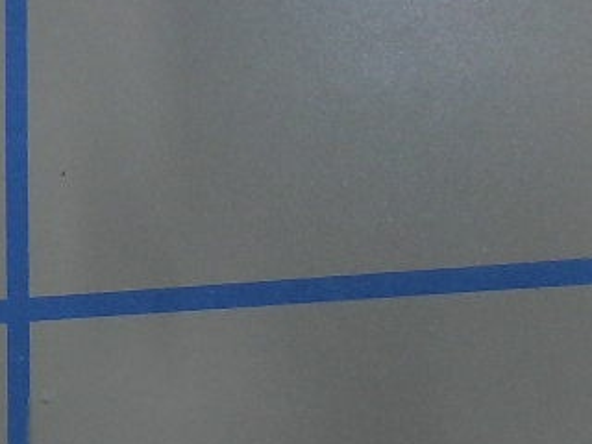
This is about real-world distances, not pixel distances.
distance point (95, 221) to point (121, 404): 0.08 meters
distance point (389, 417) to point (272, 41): 0.16 meters
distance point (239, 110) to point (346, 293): 0.09 meters
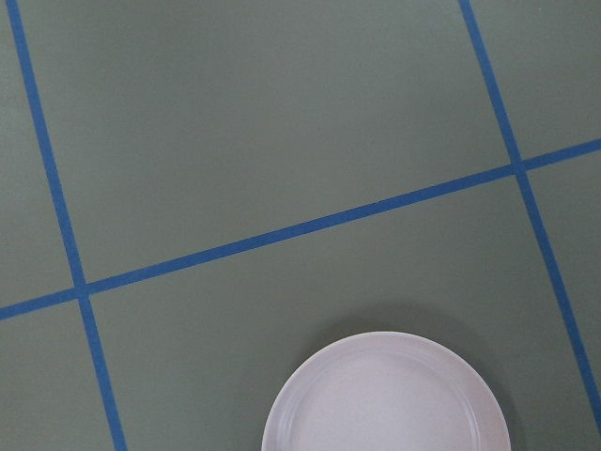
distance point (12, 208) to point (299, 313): 0.27 meters
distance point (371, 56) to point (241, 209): 0.18 meters
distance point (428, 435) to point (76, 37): 0.48 meters
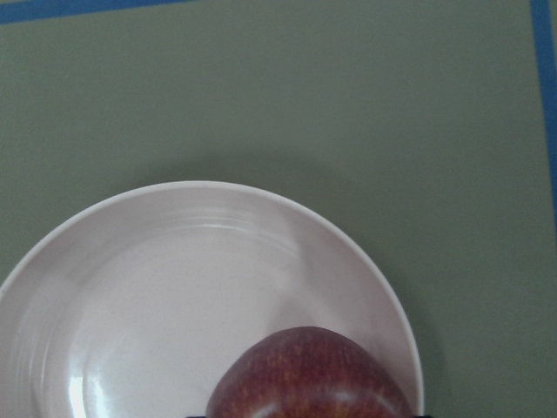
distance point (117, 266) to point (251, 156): 0.09 meters
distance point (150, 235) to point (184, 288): 0.03 meters
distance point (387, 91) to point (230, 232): 0.11 meters
